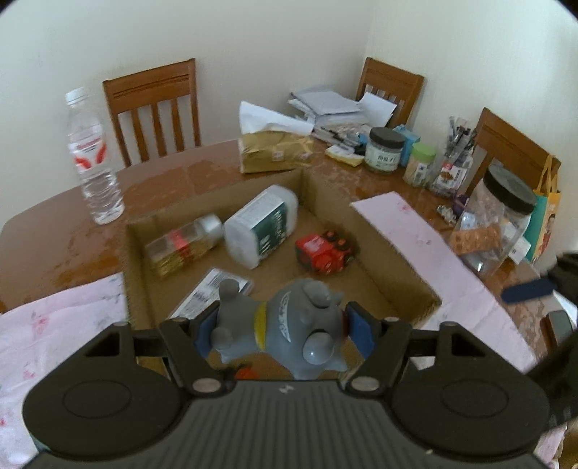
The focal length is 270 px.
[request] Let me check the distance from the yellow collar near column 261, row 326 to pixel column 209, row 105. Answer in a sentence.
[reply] The distance of the yellow collar near column 261, row 326 from pixel column 209, row 105 is about 119.1 centimetres.
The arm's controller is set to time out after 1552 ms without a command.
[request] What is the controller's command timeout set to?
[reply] 1552 ms.
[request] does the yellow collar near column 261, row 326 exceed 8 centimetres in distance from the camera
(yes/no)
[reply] Yes.
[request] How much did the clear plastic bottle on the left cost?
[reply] The photo can't show what the bottle cost.
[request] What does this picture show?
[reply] A dark gripper holds a grey plush toy with a yellow band over an open box of assorted items on a wooden table, with chairs, a bottle, jars and papers around it.
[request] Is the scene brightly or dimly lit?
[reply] Brightly lit.
